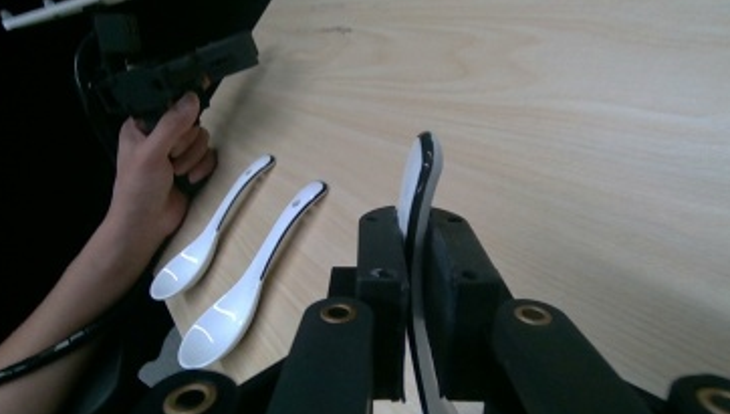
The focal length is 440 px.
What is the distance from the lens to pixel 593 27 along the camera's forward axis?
7.51 inches

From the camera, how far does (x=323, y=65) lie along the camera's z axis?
0.344 metres

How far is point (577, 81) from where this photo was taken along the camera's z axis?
0.606ft

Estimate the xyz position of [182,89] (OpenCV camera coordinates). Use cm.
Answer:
(-13.7, -8.8, 32.8)

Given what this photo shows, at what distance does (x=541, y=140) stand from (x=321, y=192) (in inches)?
5.19

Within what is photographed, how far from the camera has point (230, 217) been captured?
339mm

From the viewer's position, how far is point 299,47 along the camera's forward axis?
391mm

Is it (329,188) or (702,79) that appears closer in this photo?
(702,79)

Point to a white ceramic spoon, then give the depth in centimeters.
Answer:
(418, 200), 9.2 centimeters

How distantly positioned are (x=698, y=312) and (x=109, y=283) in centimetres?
39.2

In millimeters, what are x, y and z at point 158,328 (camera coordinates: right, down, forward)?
(-181, 106, 381)

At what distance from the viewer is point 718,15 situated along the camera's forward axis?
15.7cm

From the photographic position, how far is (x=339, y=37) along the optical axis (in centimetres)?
34.6

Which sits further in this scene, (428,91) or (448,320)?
(428,91)

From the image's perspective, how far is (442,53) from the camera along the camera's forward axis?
0.252 meters

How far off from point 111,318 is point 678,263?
1.305ft

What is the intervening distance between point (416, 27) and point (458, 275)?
0.244 metres
